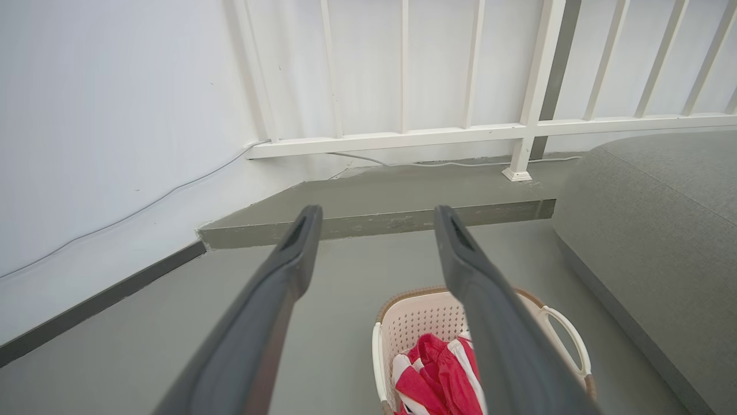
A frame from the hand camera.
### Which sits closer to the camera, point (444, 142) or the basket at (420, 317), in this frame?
basket at (420, 317)

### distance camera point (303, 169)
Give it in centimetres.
99.3

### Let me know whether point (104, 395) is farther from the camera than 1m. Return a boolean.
false

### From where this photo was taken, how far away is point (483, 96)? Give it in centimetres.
102.0

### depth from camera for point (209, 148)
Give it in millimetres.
734

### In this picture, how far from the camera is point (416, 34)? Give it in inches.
34.7

